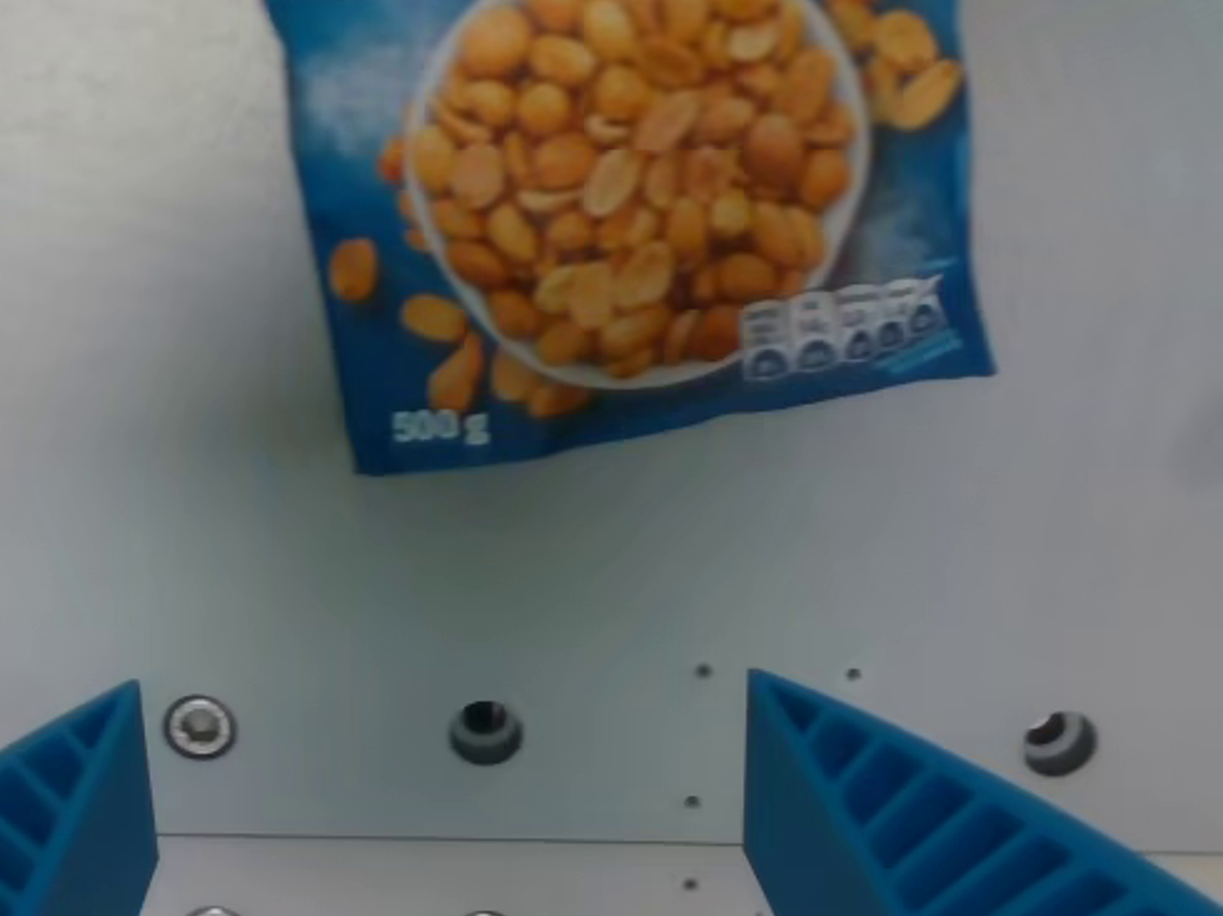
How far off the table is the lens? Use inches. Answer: 13.0
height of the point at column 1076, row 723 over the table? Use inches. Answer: 0.0
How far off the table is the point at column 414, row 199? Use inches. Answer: 0.8
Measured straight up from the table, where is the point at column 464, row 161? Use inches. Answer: 1.0
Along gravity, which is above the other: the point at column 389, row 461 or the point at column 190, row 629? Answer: point at column 389, row 461
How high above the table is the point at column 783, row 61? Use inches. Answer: 1.3
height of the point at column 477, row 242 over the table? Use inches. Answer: 0.9
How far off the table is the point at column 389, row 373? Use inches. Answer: 0.7
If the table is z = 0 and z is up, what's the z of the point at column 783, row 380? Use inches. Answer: 1.1
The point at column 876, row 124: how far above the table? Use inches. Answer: 1.2
